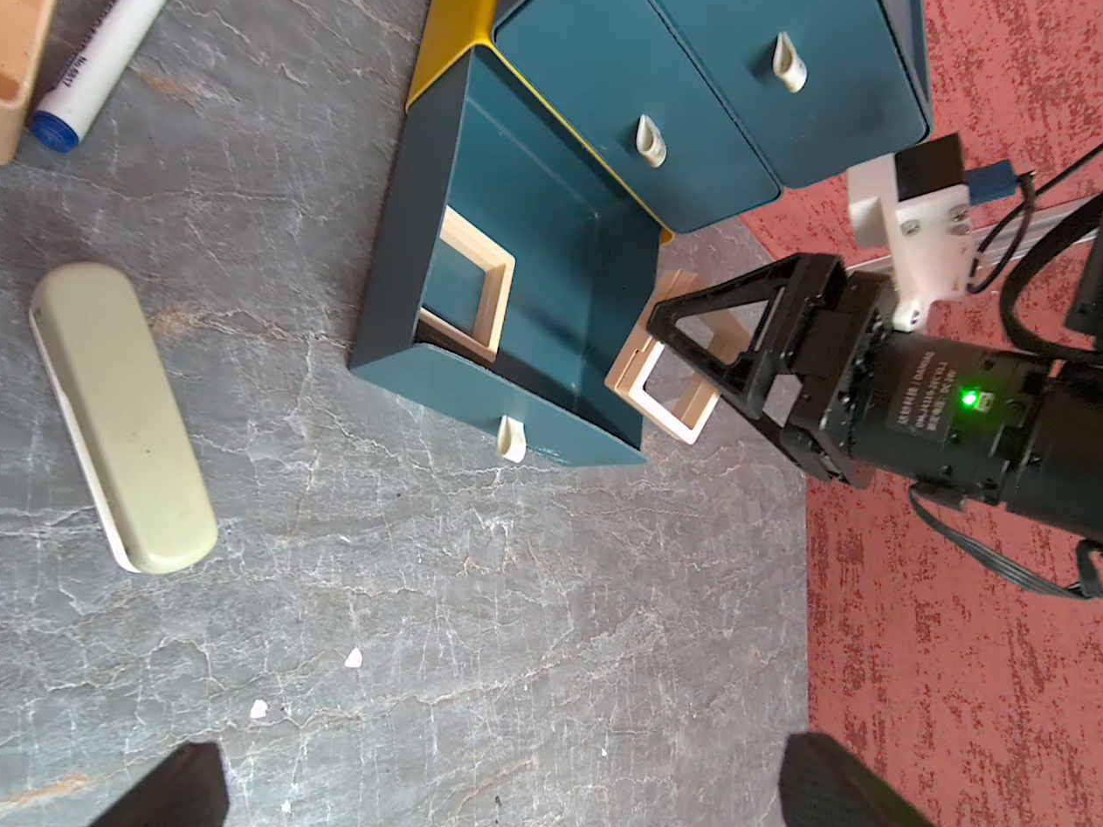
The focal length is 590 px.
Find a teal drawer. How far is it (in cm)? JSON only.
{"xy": [583, 38], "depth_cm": 28.6}
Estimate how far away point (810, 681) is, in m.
0.74
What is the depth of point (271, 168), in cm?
29.2
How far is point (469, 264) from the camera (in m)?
0.38
